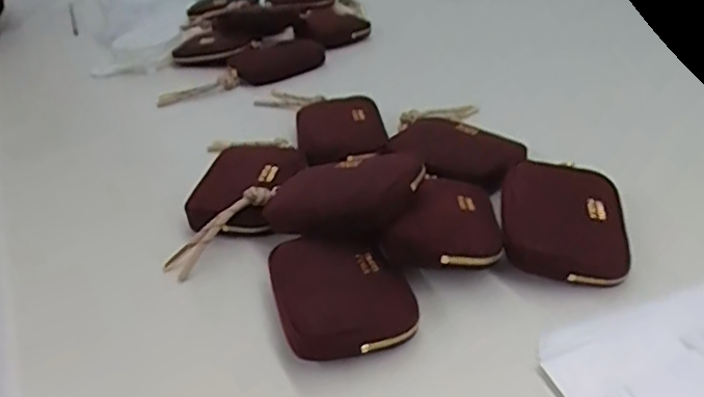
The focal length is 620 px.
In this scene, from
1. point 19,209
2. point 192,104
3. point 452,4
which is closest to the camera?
point 192,104

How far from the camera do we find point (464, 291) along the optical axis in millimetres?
392

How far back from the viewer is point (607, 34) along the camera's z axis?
108.6 centimetres

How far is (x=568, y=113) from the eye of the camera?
1.047m

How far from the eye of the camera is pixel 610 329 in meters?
0.364

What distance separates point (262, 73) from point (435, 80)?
0.324m

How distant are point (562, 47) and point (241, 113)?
0.589 m

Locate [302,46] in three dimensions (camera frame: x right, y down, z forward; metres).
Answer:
(-0.065, -0.200, 0.812)

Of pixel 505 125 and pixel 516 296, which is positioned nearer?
pixel 516 296

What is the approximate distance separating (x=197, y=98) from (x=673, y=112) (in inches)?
32.00

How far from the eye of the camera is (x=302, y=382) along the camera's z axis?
0.395m

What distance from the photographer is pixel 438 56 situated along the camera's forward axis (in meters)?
0.972

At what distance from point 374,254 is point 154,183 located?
0.568 metres

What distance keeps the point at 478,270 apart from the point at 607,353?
0.301 feet

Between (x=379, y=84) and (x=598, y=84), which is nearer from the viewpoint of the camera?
(x=379, y=84)

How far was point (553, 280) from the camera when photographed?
0.400 metres

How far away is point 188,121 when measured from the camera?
78.5 centimetres

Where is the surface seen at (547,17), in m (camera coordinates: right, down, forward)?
(0.334, -0.309, 1.055)

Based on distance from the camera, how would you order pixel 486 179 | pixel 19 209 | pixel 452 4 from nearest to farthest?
pixel 486 179 → pixel 19 209 → pixel 452 4

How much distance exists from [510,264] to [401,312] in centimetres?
8.4

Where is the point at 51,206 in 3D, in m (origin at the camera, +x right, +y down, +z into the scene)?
(-0.433, 0.011, 0.891)

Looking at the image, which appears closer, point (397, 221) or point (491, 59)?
point (397, 221)

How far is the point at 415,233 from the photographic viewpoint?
411 millimetres
